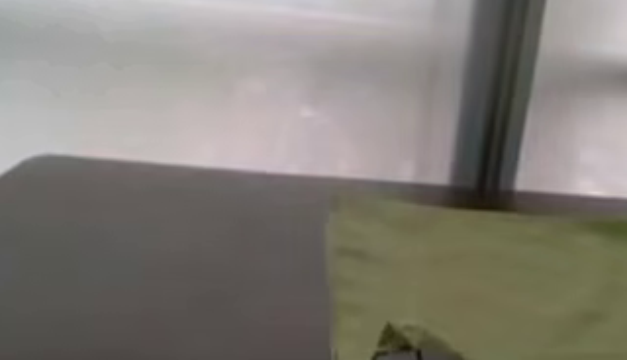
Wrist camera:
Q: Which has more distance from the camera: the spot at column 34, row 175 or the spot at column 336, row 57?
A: The spot at column 336, row 57, I'd say.
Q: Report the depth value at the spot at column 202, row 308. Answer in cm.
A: Its depth is about 43.5 centimeters.
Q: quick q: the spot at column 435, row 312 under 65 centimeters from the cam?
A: yes
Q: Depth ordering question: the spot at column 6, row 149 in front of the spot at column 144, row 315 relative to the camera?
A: no
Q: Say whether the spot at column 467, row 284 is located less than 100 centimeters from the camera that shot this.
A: yes
